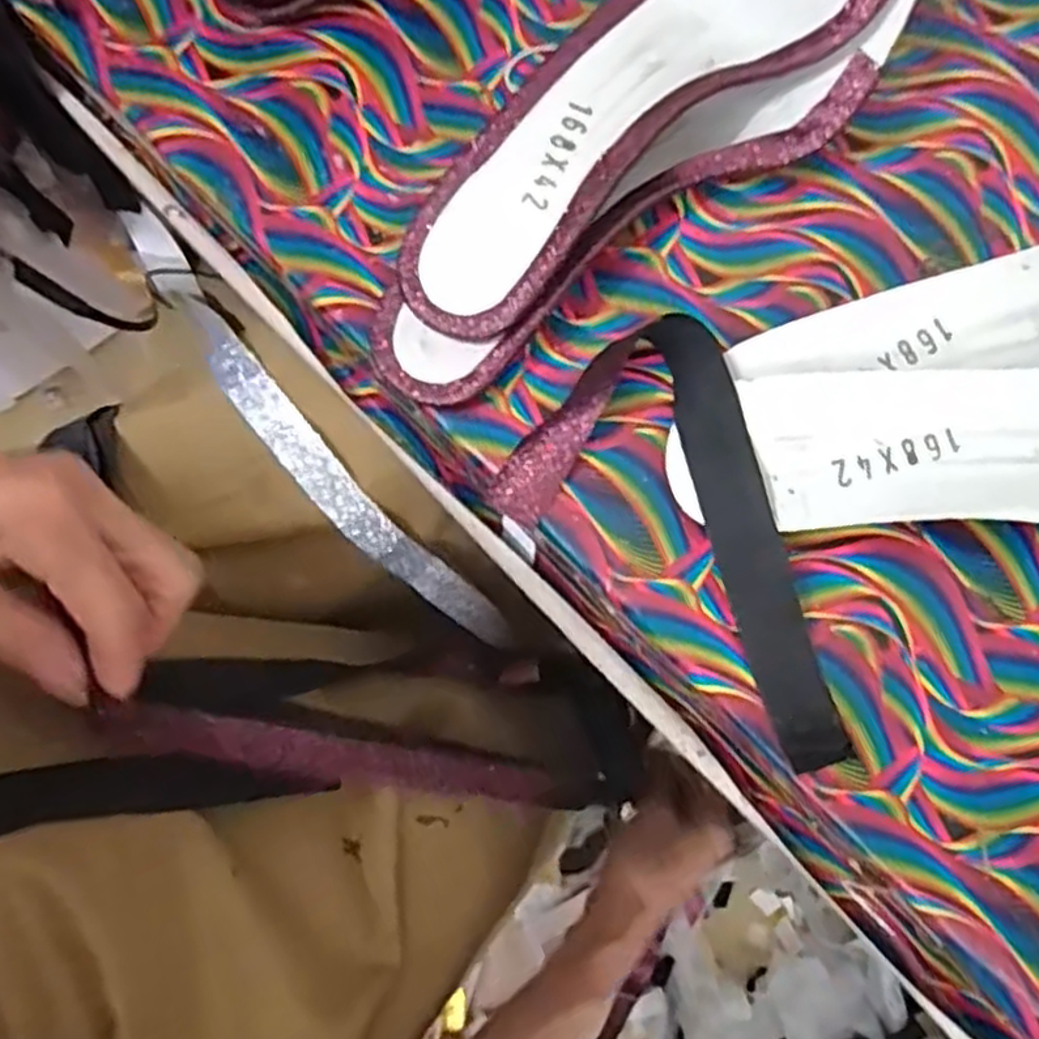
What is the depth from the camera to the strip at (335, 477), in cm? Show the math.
Edges: (183, 303), (509, 647)
Physical size across the view ≈ 24.2 cm
Size in the image = √((509 - 183)² + (647 - 303)²) = 474 px
Focal length ≈ 860 px
Depth = focal length × physical size / size in the image = 860 × 24.2 / 474 = 43.9 cm
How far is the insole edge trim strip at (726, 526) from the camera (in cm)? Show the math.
Edges: (513, 451), (853, 753)
Physical size across the view ≈ 15.8 cm
Size in the image = √((853 - 513)² + (753 - 451)²) = 455 px
Depth = focal length × physical size / size in the image = 860 × 15.8 / 455 = 29.9 cm
